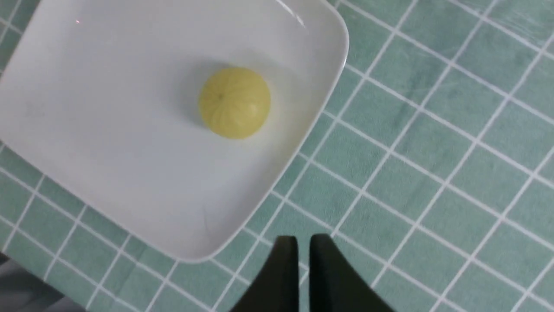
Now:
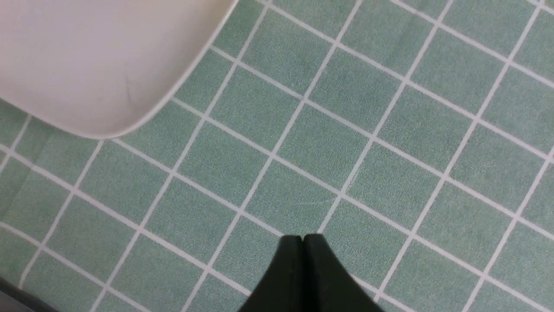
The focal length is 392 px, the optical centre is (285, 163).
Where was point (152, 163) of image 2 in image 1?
[220, 271]
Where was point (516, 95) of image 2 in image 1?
[507, 246]
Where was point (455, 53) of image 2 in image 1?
[458, 208]
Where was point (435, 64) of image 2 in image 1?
[441, 215]
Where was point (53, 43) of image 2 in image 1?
[151, 182]
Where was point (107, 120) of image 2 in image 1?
[190, 246]
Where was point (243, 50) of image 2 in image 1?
[289, 192]
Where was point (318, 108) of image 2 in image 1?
[345, 242]
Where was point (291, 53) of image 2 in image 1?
[326, 197]
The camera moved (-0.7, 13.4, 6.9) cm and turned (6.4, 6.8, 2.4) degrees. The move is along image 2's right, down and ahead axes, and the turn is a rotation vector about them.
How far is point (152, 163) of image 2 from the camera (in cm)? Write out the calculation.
Match in image 1: (220, 271)
Lens distortion: small
Without the rotation = (220, 271) rotated by (-6.4, -6.8, -2.4) degrees = (173, 327)
Shift in y = 327 - 163 = 164 px
Pixels from centre = 327 - 163 = 164 px
Depth = (focal length × move down - pixels from centre × move ahead) / shift = (392 × 13.4 - 164 × 6.9) / 164 = (5252.8 - 1131.6) / 164 = 4121.2 / 164 = 25.1 cm
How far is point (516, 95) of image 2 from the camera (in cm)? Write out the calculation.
Match in image 1: (507, 246)
Lens distortion: small
Without the rotation = (507, 246) rotated by (-6.4, -6.8, -2.4) degrees = (458, 278)
Shift in y = 278 - 95 = 183 px
Pixels from centre = 278 - 163 = 115 px
Depth = (focal length × move down - pixels from centre × move ahead) / shift = (392 × 13.4 - 115 × 6.9) / 183 = (5252.8 - 793.5) / 183 = 4459.3 / 183 = 24.4 cm
